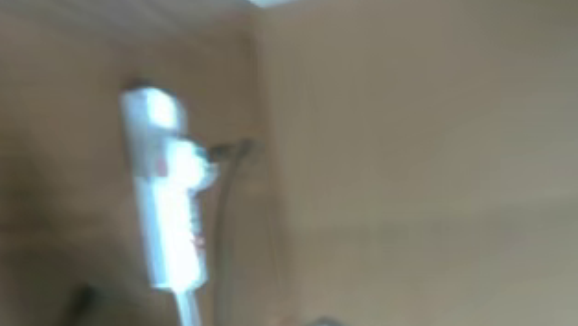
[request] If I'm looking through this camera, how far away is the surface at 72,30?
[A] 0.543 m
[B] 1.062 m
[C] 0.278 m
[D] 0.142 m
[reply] A
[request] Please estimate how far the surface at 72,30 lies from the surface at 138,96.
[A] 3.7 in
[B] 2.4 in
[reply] A
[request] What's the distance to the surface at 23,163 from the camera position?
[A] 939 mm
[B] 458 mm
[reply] B
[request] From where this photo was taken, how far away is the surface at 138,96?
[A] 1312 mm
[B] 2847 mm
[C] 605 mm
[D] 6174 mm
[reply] C
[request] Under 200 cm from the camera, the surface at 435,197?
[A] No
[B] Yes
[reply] B
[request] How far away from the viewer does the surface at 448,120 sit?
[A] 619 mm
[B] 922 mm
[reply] B
